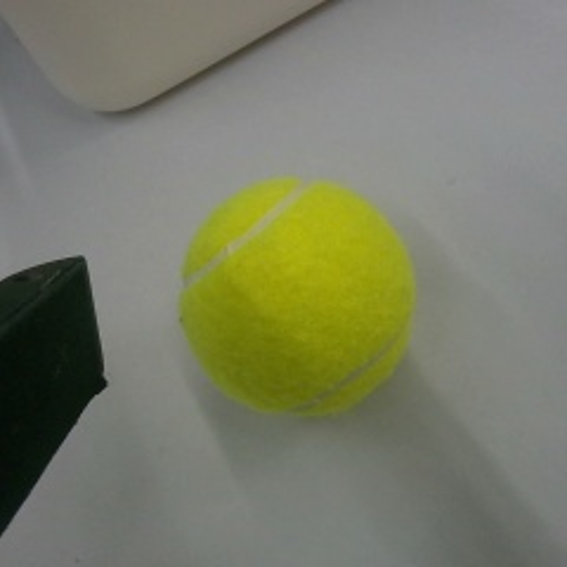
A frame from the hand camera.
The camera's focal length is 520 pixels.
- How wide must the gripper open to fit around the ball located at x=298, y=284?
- About 0.060 meters.
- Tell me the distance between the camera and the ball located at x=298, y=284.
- Somewhere near 0.119 meters.
